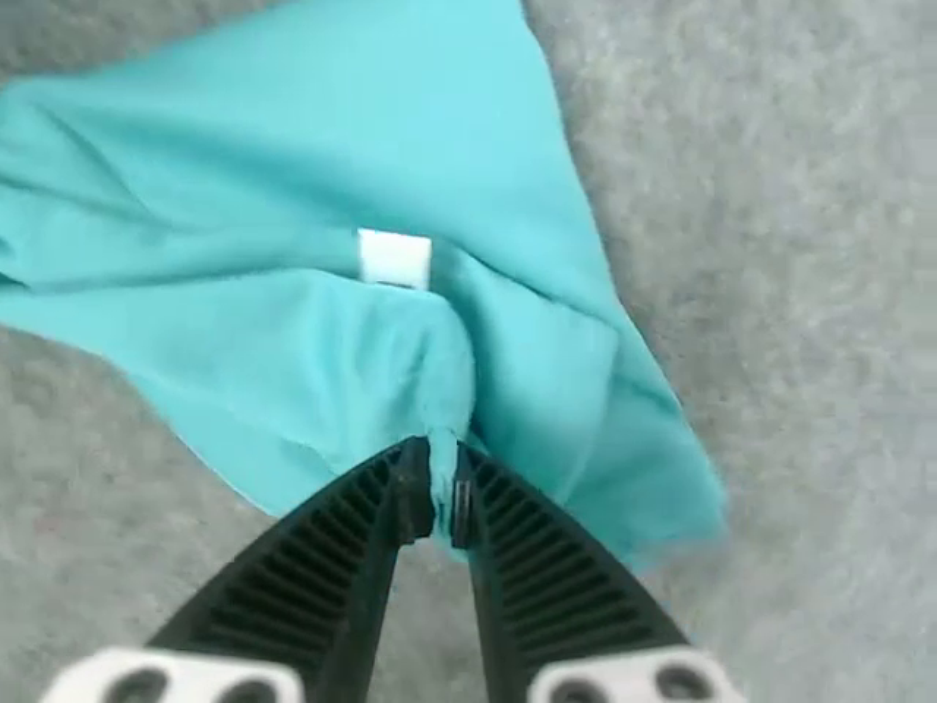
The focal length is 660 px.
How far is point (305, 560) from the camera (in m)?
0.10
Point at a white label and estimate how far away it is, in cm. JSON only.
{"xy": [396, 258], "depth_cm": 14.9}
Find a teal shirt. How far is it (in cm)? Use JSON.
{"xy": [292, 265], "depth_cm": 14.8}
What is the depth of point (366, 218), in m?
0.15
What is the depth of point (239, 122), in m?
0.14
